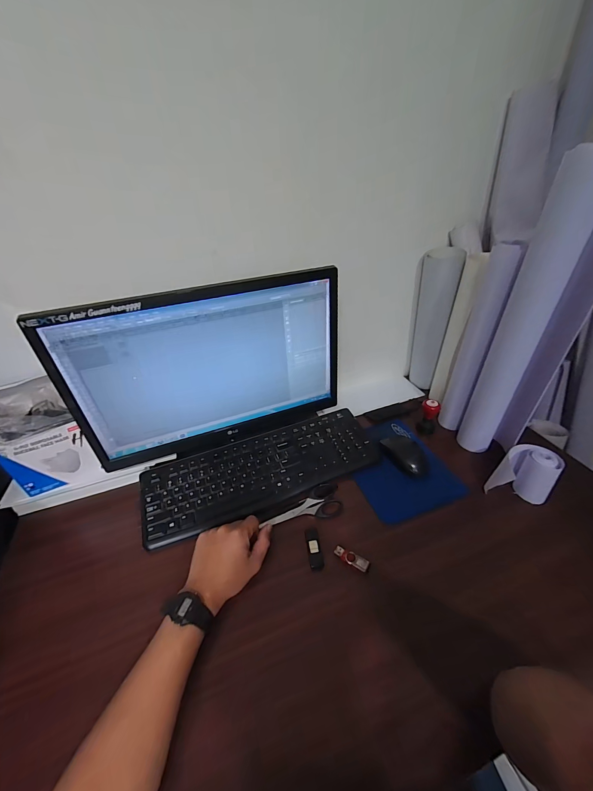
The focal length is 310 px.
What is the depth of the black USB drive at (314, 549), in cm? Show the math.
Opposite edges: (310, 527), (318, 571)
Physical size ≈ 6.9 cm
Size in pixels = √((318 − 310)² + (571 − 527)²) = 45 px
Depth = focal length × physical size / size in pixels = 310 × 6.9 / 45 = 47.5 cm
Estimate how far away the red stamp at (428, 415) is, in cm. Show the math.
Opposite edges: (433, 399), (423, 435)
Physical size ≈ 8.0 cm
Size in pixels = √((433 − 423)² + (435 − 399)²) = 37 px
Depth = focal length × physical size / size in pixels = 310 × 8.0 / 37 = 67.0 cm
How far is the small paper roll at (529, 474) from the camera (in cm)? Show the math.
Opposite edges: (484, 491), (564, 462)
Physical size ≈ 14.7 cm
Size in pixels = √((564 − 484)² + (491 − 462)²) = 85 px
Depth = focal length × physical size / size in pixels = 310 × 14.7 / 85 = 53.6 cm
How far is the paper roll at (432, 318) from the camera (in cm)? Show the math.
Opposite edges: (448, 246), (413, 384)
Physical size ≈ 34.2 cm
Size in pixels = √((448 − 413)² + (384 − 246)²) = 142 px
Depth = focal length × physical size / size in pixels = 310 × 34.2 / 142 = 74.7 cm
